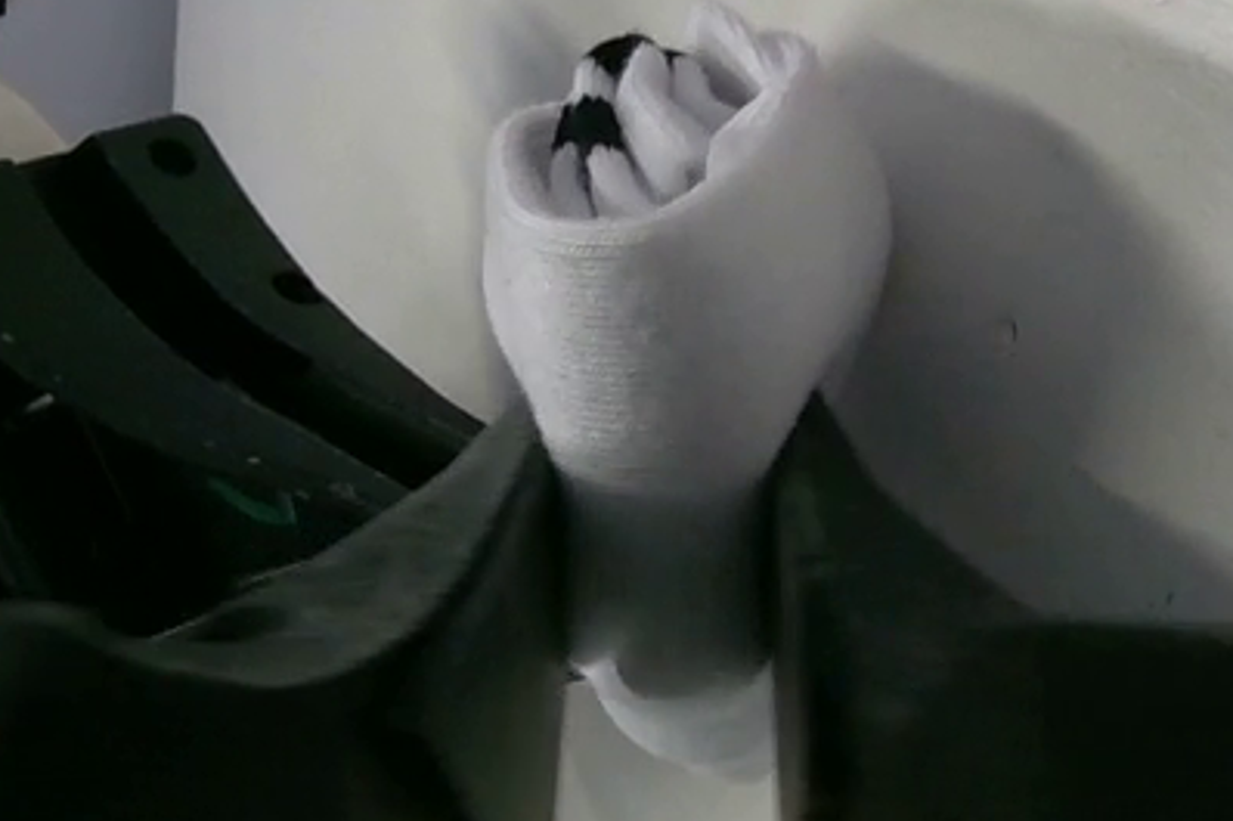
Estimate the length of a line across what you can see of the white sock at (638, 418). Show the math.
Real size ≈ 7.1 cm
Edge pixels: (581, 667), (733, 12)
Apparent size = √((733 − 581)² + (667 − 12)²) = 672 px
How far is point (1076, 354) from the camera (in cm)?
12.2
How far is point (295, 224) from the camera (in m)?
0.41
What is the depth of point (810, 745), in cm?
7.9
